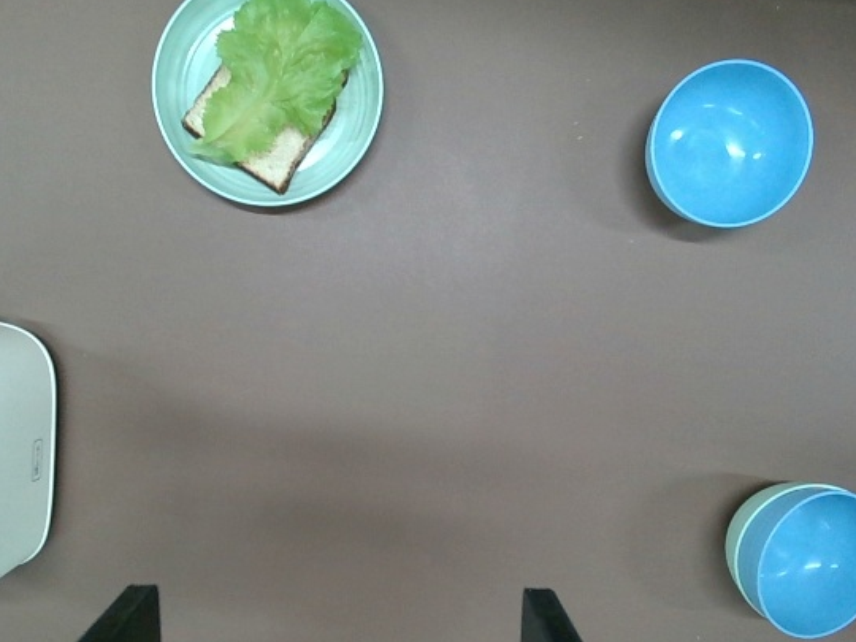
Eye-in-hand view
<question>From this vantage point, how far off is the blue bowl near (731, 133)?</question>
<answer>543mm.</answer>
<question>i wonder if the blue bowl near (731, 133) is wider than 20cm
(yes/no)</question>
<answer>No.</answer>
